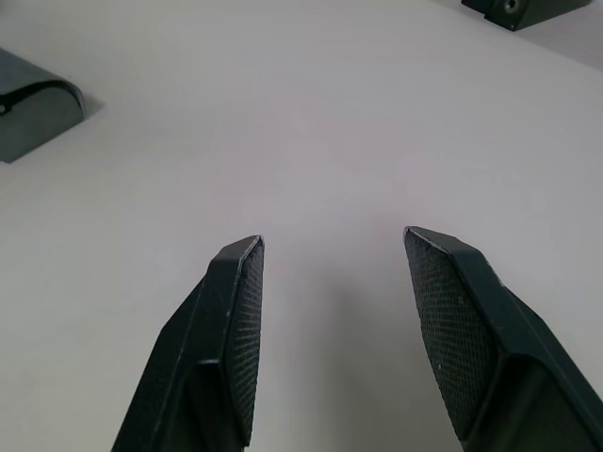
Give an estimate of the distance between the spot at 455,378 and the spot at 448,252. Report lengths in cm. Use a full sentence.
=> The segment joining the spot at 455,378 and the spot at 448,252 has a length of 2.4 centimeters.
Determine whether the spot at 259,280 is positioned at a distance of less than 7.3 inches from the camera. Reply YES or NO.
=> YES
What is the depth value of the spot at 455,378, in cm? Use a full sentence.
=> The spot at 455,378 is at a depth of 7.0 centimeters.
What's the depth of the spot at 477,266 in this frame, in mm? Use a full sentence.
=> From the lens, the spot at 477,266 is about 70 millimeters away.
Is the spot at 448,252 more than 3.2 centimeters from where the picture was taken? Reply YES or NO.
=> YES
